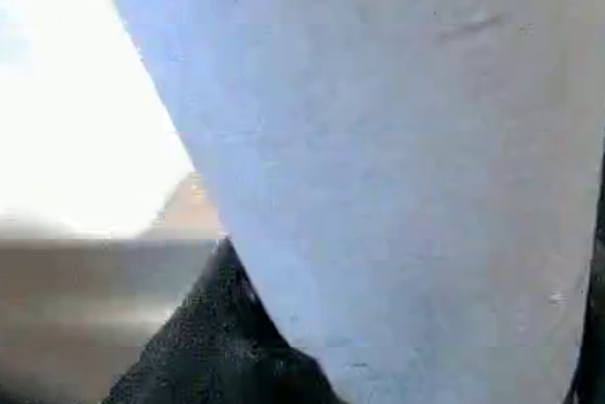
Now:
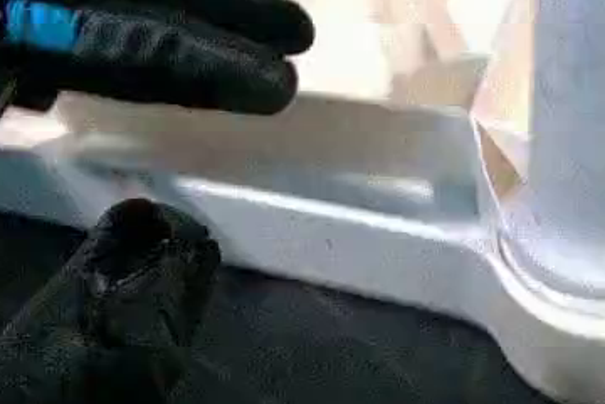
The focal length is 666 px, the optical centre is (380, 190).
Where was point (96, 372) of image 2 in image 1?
on the gripper
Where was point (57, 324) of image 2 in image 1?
on the gripper
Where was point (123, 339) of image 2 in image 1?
on the gripper
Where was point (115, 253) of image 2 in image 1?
on the gripper
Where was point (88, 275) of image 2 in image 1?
on the gripper
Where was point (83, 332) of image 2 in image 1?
on the gripper
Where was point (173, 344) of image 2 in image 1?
on the gripper
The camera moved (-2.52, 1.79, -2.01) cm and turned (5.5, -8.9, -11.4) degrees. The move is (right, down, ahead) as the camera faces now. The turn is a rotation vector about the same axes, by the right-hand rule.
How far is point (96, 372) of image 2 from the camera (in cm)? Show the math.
Same point in image 1: it moves with the camera, so can't triangulate
Depth by eye ≈ 6.9 cm
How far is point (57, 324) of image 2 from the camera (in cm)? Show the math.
Same point in image 1: it moves with the camera, so can't triangulate
Depth by eye ≈ 7.0 cm
